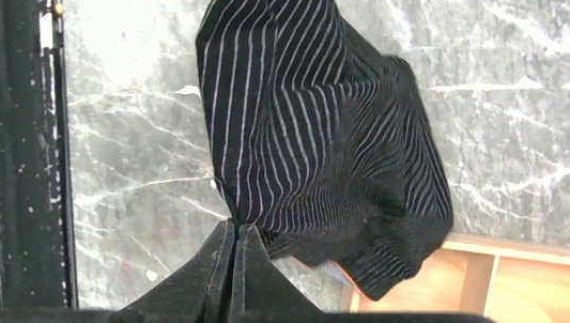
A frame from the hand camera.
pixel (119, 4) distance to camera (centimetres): 41.0
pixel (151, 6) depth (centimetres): 41.2
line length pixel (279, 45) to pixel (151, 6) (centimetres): 28.1
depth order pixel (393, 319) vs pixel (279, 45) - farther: pixel (279, 45)
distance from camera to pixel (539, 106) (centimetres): 43.4
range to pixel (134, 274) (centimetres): 43.1
